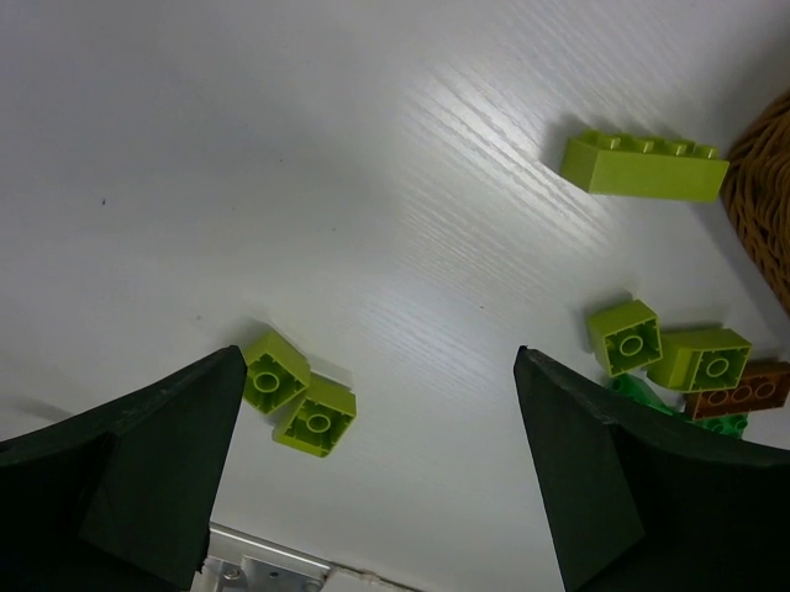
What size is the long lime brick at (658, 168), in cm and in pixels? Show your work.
True size: about 7.1 cm
Endpoints: (562, 158), (725, 176)
Size in pixels = sqrt((725 - 562)^2 + (176 - 158)^2) = 164 px
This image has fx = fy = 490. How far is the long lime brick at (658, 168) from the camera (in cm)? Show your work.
Depth = focal length * true size / size in pixels = 490 * 7.1 / 164 = 21.2 cm
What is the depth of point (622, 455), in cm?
8.0
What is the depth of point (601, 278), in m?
0.267
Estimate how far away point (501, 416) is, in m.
0.306
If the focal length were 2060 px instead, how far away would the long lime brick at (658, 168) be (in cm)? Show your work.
Depth = focal length * true size / size in pixels = 2060 * 7.1 / 164 = 89.2 cm
